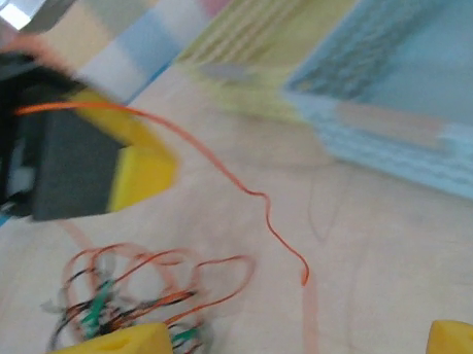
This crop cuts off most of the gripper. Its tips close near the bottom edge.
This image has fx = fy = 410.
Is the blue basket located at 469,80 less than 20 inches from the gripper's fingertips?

yes

